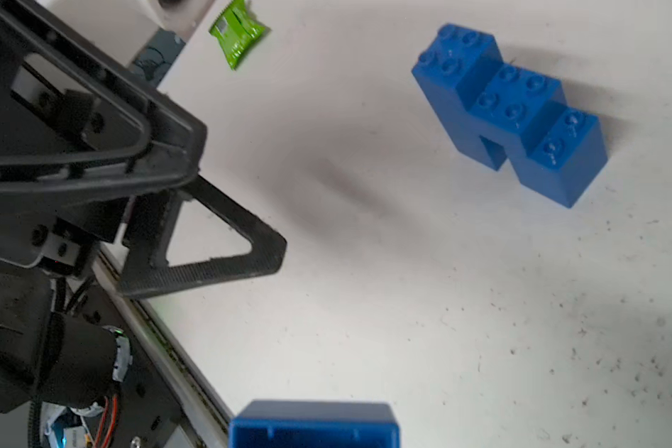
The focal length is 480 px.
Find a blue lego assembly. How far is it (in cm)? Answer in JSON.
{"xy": [503, 110], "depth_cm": 23.4}
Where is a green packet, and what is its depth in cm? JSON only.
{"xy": [238, 30], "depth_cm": 52.1}
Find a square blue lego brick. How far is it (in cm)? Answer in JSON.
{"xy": [565, 163], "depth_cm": 23.1}
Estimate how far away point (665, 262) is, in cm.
22.2
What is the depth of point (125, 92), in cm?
12.3
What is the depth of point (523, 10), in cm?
32.9
